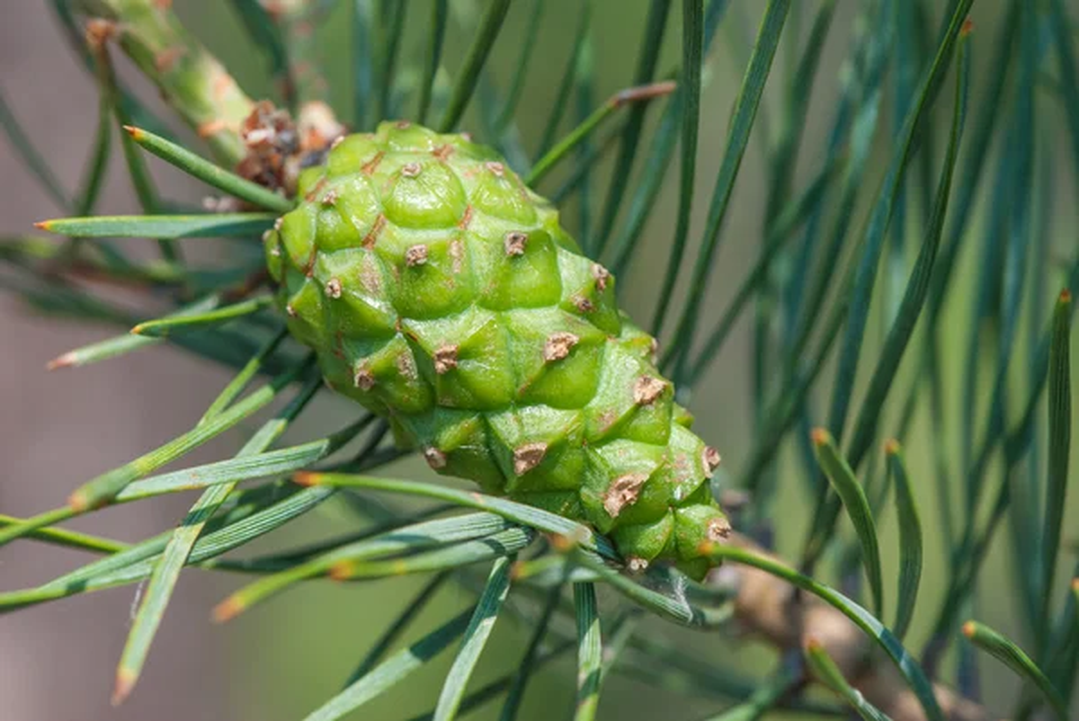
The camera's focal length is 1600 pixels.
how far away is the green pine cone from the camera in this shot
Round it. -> 4 inches.
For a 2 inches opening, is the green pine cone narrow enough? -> Yes.
